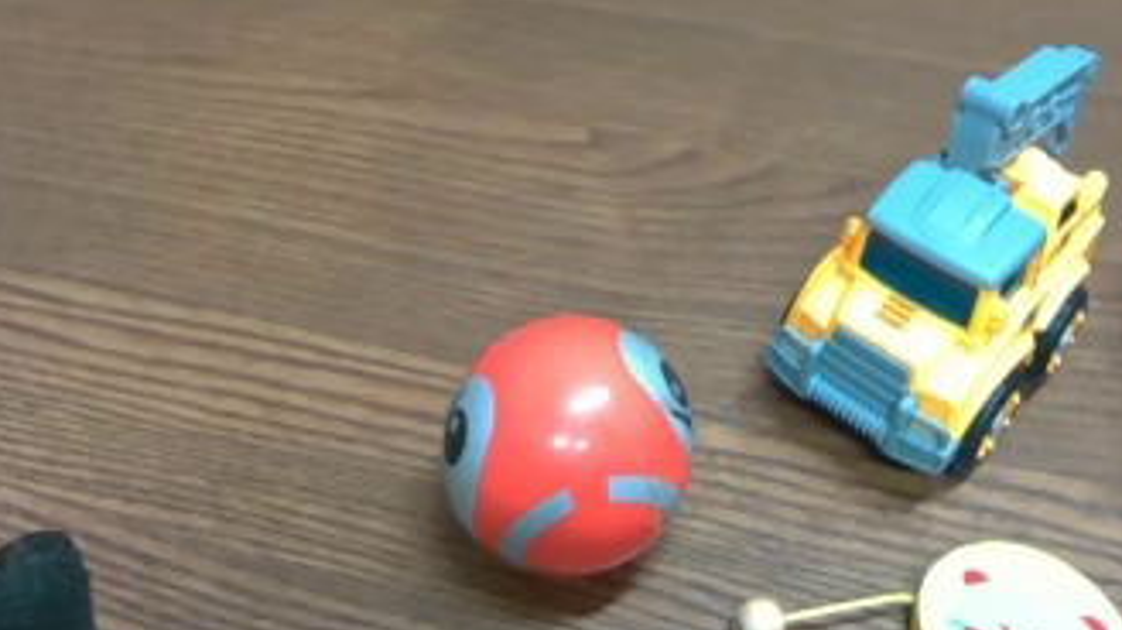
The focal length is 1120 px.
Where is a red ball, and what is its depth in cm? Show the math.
Position in the image: (572, 436)
Opposite edges: (569, 316), (569, 573)
Size in the image = 573 - 316 = 257 px
Actual size ~ 5.6 cm
Depth = focal length * actual size / size in the image = 1120 * 5.6 / 257 = 24.4 cm
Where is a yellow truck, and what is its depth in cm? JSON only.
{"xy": [935, 313], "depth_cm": 28.4}
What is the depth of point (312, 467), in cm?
28.7
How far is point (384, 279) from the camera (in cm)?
34.3
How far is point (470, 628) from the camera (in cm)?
25.7
